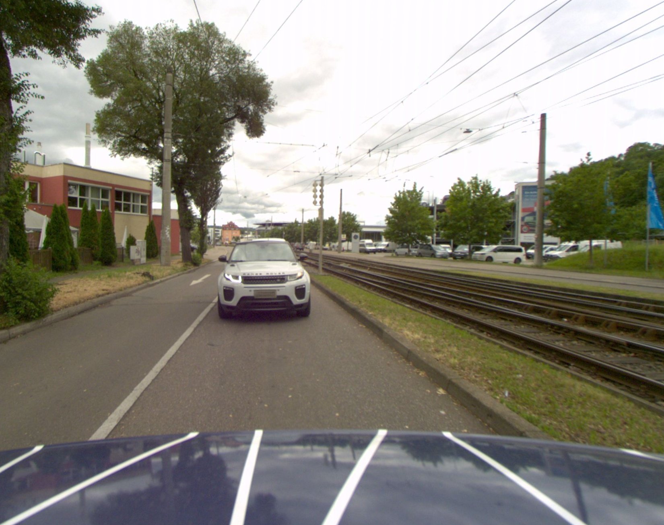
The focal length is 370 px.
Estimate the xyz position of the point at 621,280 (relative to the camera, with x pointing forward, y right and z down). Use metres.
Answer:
(23.83, 15.39, 0.87)

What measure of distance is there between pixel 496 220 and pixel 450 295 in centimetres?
2594

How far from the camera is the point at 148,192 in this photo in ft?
99.2

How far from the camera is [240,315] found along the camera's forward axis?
6.63 m

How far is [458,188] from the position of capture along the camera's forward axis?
39.7m

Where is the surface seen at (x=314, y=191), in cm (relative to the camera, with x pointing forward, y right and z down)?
(1706, -96, -332)

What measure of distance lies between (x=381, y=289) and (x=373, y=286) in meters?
0.86

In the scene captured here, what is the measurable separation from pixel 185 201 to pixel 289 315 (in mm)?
18105

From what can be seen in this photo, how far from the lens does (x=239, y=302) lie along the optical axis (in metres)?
6.65

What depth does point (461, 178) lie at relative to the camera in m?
40.1

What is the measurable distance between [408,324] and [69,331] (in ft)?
22.0

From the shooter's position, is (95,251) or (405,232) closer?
(95,251)

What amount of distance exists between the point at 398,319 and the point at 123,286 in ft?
30.4

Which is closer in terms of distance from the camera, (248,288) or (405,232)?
(248,288)

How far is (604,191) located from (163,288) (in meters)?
29.4

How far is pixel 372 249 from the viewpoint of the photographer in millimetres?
76617

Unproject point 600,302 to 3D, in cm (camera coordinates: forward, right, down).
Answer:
(1341, 808, 122)

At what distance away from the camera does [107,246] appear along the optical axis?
62.1ft

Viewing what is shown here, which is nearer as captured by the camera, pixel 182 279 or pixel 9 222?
pixel 9 222

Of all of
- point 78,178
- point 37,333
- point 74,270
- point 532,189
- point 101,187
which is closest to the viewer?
point 37,333

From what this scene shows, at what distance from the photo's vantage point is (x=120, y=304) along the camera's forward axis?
948cm

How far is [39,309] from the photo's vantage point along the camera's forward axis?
5979 millimetres

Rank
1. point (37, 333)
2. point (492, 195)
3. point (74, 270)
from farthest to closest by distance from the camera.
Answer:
1. point (492, 195)
2. point (74, 270)
3. point (37, 333)
